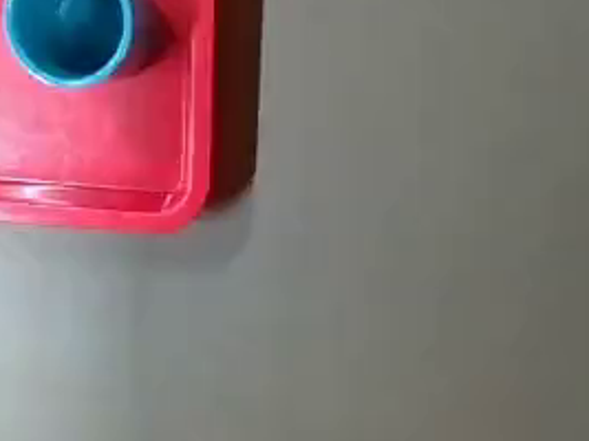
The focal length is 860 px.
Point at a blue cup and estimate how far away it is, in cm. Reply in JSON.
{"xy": [71, 14], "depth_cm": 53.5}
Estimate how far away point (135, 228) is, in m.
0.547
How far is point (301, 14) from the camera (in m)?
0.536
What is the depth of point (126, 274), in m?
0.587
